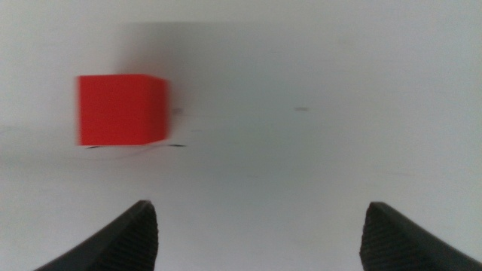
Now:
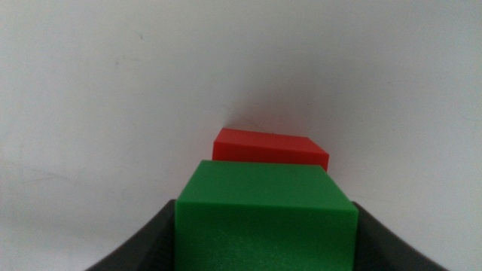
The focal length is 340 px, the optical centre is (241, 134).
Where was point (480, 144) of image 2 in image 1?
[267, 73]
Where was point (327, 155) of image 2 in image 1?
[153, 87]
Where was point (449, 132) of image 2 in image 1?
[246, 69]
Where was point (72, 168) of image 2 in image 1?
[18, 126]
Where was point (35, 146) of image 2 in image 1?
out of view
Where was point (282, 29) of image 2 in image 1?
[130, 20]
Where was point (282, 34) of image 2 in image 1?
[131, 23]
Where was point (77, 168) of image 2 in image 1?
[21, 125]
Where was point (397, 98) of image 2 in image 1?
[208, 52]
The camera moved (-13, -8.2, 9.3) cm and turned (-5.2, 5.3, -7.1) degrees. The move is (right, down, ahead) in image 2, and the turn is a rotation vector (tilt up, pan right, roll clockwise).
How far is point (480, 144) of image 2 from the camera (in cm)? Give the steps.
In image 1: (267, 73)
Lens distortion: small
With the camera's turn undone = (267, 73) rotated by (5.2, -5.3, 7.1) degrees = (245, 43)
Shift in x = 245 - 480 = -235 px
Pixels from centre = 245 - 241 = 4 px
Depth = (focal length × move right - pixels from centre × move ahead) / shift = (340 × (-13) - 4 × 9.3) / (-235) = (-4420 - 37.2) / (-235) = -4457.2 / (-235) = 19.0 cm
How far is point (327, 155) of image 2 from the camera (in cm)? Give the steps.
In image 1: (153, 87)
Lens distortion: small
With the camera's turn undone = (153, 87) rotated by (5.2, -5.3, 7.1) degrees = (125, 40)
Shift in x = 125 - 327 = -202 px
Pixels from centre = 125 - 241 = -116 px
Depth = (focal length × move right - pixels from centre × move ahead) / shift = (340 × (-13) - (-116) × 9.3) / (-202) = (-4420 - (-1078.8)) / (-202) = -3341.2 / (-202) = 16.5 cm
